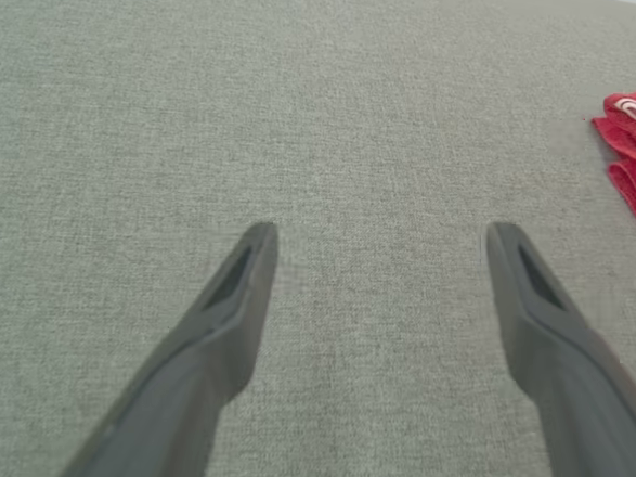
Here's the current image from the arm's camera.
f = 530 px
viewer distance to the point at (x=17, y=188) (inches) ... 8.0
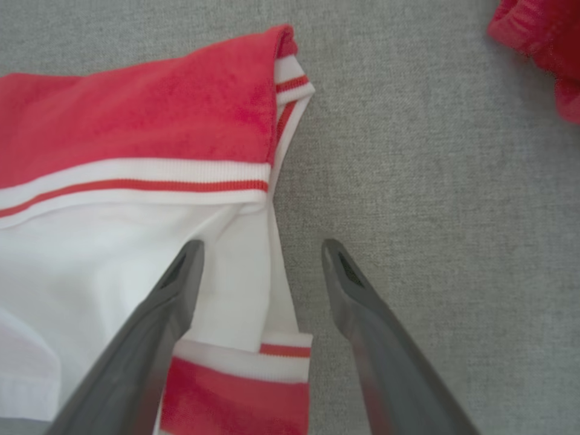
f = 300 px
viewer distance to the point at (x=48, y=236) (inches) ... 3.8
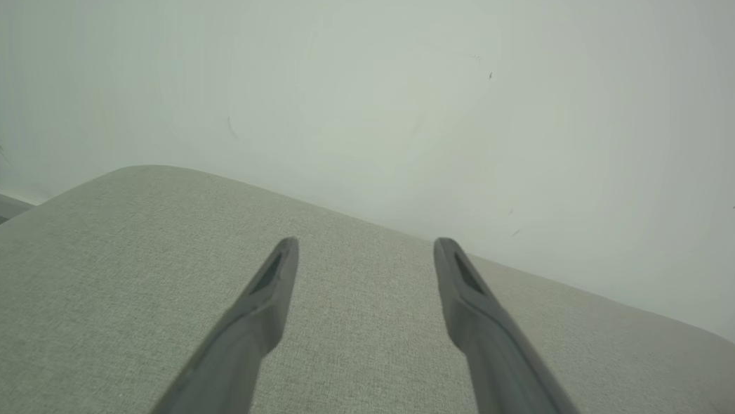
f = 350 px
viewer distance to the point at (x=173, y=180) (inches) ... 16.7
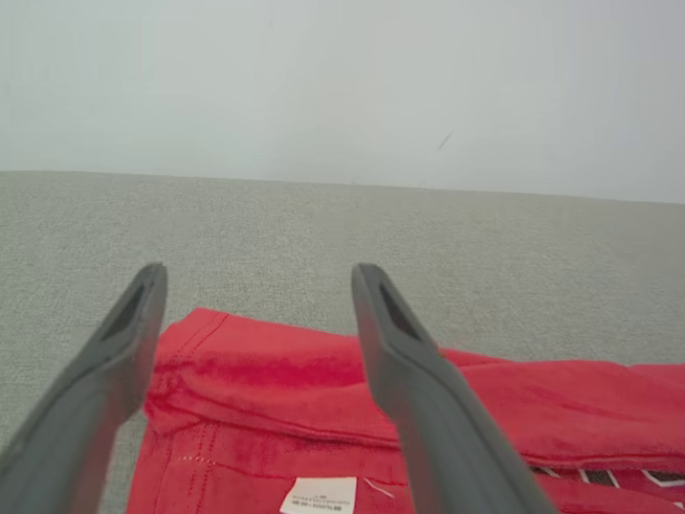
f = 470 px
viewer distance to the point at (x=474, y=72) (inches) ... 25.2
